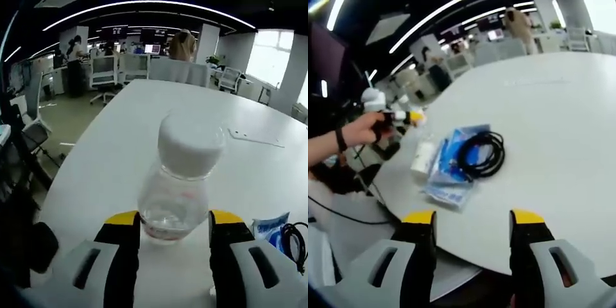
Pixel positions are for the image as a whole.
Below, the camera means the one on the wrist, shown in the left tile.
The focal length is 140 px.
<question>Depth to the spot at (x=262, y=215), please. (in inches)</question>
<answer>Estimated at 7.1 inches.</answer>
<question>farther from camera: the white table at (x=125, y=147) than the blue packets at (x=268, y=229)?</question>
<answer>Yes.</answer>
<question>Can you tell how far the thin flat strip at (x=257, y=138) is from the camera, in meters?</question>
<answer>Close to 0.383 meters.</answer>
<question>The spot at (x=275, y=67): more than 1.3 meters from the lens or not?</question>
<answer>Yes.</answer>
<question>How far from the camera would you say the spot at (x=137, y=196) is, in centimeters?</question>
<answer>It's 22.0 centimeters away.</answer>
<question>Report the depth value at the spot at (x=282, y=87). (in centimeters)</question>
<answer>Depth: 170.0 centimeters.</answer>
